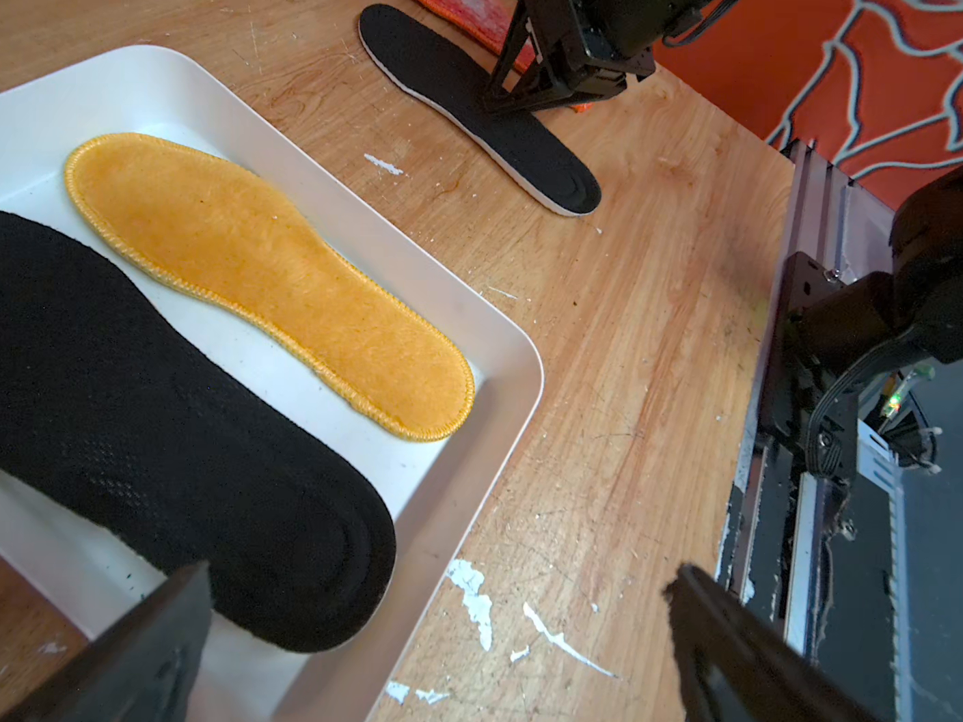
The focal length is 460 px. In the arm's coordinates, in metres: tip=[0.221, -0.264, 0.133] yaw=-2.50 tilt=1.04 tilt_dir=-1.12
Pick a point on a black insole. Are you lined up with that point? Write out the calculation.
Black insole: pixel (36, 355)
Spot straight below the gripper: (356, 603)
Offset right in the picture ≈ -0.131 m
Offset up in the picture ≈ 0.077 m
Picture right, in the arm's axes = (cos(yaw), sin(yaw)) = (cos(-2.50), sin(-2.50)) = (-0.801, -0.598)
Picture up, in the arm's axes = (-sin(yaw), cos(yaw)) = (0.598, -0.801)
Move = offset right · picture right + offset up · picture up = -0.131 · (-0.801, -0.598) + 0.077 · (0.598, -0.801) = (0.151, 0.017) m
Target = tip + move = (0.221, -0.264) + (0.151, 0.017) = (0.372, -0.247) m
Length of the move = √(0.151² + 0.017²) = 0.152 m
Lined up (within 0.02 m)? 0.152 ≥ 0.02, so no
